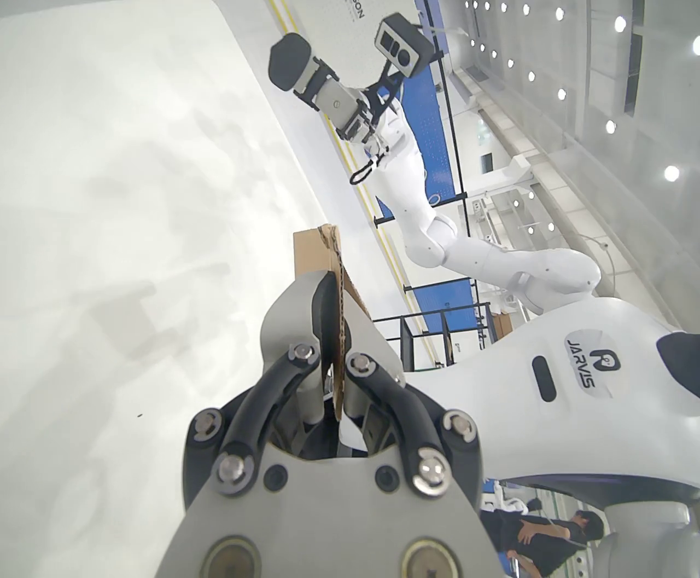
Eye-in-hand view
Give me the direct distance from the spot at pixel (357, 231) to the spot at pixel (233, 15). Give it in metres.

1.990 meters

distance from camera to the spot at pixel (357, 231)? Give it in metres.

2.946 meters

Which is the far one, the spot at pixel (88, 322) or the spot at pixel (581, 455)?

the spot at pixel (581, 455)

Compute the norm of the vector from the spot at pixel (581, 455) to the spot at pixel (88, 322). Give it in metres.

0.569 meters

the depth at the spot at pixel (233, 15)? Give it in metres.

1.539 meters

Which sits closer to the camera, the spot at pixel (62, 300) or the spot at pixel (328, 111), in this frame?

the spot at pixel (62, 300)

